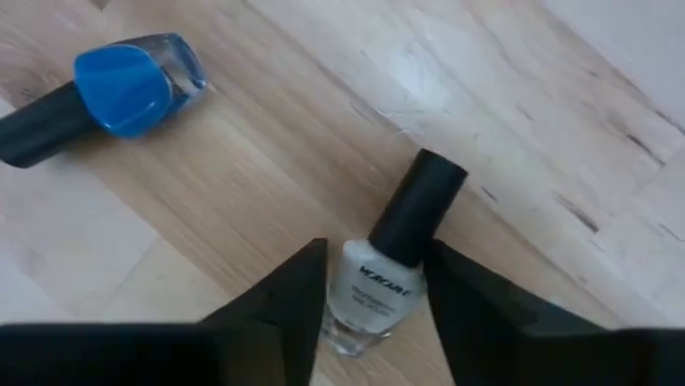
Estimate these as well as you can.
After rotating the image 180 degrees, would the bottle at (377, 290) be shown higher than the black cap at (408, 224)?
yes
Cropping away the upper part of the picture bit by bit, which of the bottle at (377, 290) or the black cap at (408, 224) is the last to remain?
the bottle
